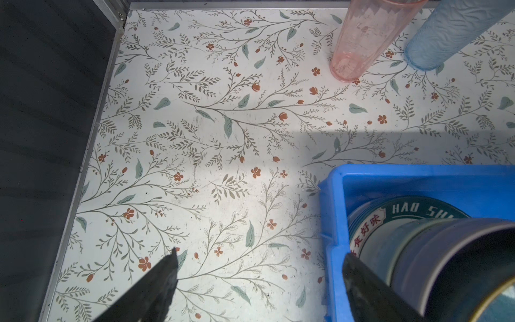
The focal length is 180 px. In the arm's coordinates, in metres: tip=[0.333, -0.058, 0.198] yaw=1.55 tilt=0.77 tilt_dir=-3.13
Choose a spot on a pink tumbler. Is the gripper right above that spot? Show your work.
Pink tumbler: at (376, 19)
Going straight down, the gripper lands at: (260, 236)
Error right in the picture ≈ 0.146 m
Error up in the picture ≈ 0.239 m
Picture right, in the arm's axes = (cos(yaw), sin(yaw)) = (cos(1.55), sin(1.55)) = (0.021, 1.000)
Picture up, in the arm's axes = (-sin(yaw), cos(yaw)) = (-1.000, 0.021)
Move = error right · picture right + error up · picture up = 0.146 · (0.021, 1.000) + 0.239 · (-1.000, 0.021) = (-0.236, 0.151) m
New position = tip + move = (0.333, -0.058) + (-0.236, 0.151) = (0.097, 0.093) m
Length of the move = √((-0.236)² + 0.151²) = 0.280 m
Lined up (within 0.02 m)? 0.280 ≥ 0.02, so no
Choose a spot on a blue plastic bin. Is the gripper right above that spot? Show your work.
Blue plastic bin: at (369, 182)
Going straight down, the gripper lands at: (260, 236)
Error right in the picture ≈ 0.134 m
Error up in the picture ≈ 0.061 m
Picture right, in the arm's axes = (cos(yaw), sin(yaw)) = (cos(1.55), sin(1.55)) = (0.021, 1.000)
Picture up, in the arm's axes = (-sin(yaw), cos(yaw)) = (-1.000, 0.021)
Move = error right · picture right + error up · picture up = 0.134 · (0.021, 1.000) + 0.061 · (-1.000, 0.021) = (-0.058, 0.135) m
New position = tip + move = (0.333, -0.058) + (-0.058, 0.135) = (0.275, 0.077) m
Length of the move = √((-0.058)² + 0.135²) = 0.147 m
Lined up (within 0.02 m)? 0.147 ≥ 0.02, so no
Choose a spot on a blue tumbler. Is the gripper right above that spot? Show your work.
Blue tumbler: at (460, 19)
Going straight down, the gripper lands at: (260, 236)
Error right in the picture ≈ 0.283 m
Error up in the picture ≈ 0.270 m
Picture right, in the arm's axes = (cos(yaw), sin(yaw)) = (cos(1.55), sin(1.55)) = (0.021, 1.000)
Picture up, in the arm's axes = (-sin(yaw), cos(yaw)) = (-1.000, 0.021)
Move = error right · picture right + error up · picture up = 0.283 · (0.021, 1.000) + 0.270 · (-1.000, 0.021) = (-0.264, 0.289) m
New position = tip + move = (0.333, -0.058) + (-0.264, 0.289) = (0.069, 0.231) m
Length of the move = √((-0.264)² + 0.289²) = 0.391 m
Lined up (within 0.02 m)? 0.391 ≥ 0.02, so no
